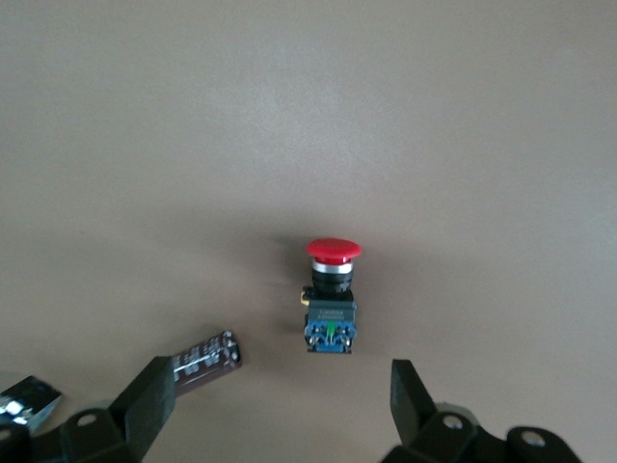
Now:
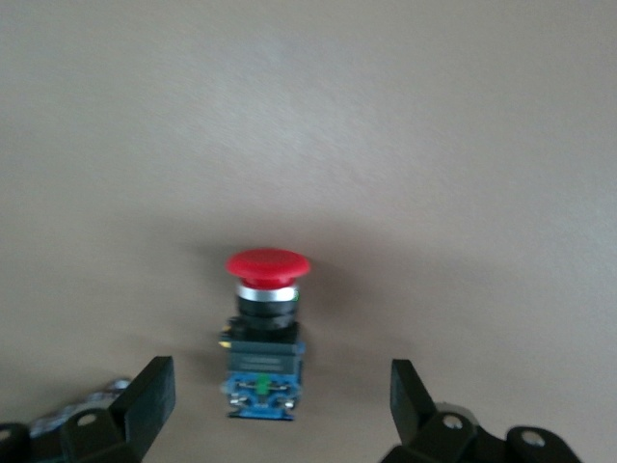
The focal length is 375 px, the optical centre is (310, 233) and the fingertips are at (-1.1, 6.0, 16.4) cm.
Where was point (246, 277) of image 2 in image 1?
[318, 256]
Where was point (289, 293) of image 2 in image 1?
[348, 268]
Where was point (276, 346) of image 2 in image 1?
[341, 303]
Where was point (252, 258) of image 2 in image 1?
[322, 243]
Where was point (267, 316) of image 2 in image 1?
[334, 283]
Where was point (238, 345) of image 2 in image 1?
[314, 303]
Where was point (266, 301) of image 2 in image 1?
[333, 273]
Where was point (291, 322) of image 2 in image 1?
[349, 288]
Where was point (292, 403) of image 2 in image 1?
[350, 342]
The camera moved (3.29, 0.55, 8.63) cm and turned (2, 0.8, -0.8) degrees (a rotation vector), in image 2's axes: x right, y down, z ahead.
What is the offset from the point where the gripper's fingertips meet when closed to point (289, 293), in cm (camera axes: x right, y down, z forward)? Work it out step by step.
Same point in image 1: (348, 268)
Lens distortion: small
Without the rotation = (348, 268) rotated by (-2, -0.8, 0.8) degrees = (342, 282)
Parallax in x = 342 - 289 = 53 px
Pixels from centre = 342 - 310 = 32 px
Depth = (focal length · move right - pixels from centre · move ahead) / parallax = (375 · 3.29 - 32 · 8.63) / 53 = (1233.75 - 276.16) / 53 = 957.59 / 53 = 18.1 cm
Right of the camera = (x - centre x) · depth / focal length = (289 - 310) · 18.1 / 375 = -1.0 cm
Down from the camera = (y - centre y) · depth / focal length = (293 - 233) · 18.1 / 375 = 2.9 cm
Offset = (right, down, depth) - fingertips = (-1.0, 2.9, 18.1) - (-1.1, 6.0, 16.4) = (0.1, -3.1, 1.7) cm
If I closed now, would that point be between the fingertips? no
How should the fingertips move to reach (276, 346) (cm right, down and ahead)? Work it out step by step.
Same point in image 1: (341, 303)
Lens distortion: small
Without the rotation = (341, 303) rotated by (-2, -0.8, 0.8) degrees = (335, 317)
Parallax in x = 335 - 276 = 59 px
Pixels from centre = 335 - 310 = 25 px
Depth = (focal length · move right - pixels from centre · move ahead) / parallax = (375 · 3.29 - 25 · 8.63) / 59 = (1233.75 - 215.75) / 59 = 1018 / 59 = 17.3 cm
Right of the camera = (x - centre x) · depth / focal length = (276 - 310) · 17.3 / 375 = -1.6 cm
Down from the camera = (y - centre y) · depth / focal length = (346 - 233) · 17.3 / 375 = 5.2 cm
Offset = (right, down, depth) - fingertips = (-1.6, 5.2, 17.3) - (-1.1, 6.0, 16.4) = (-0.5, -0.8, 0.9) cm
If I closed now, would that point be between the fingertips? maybe
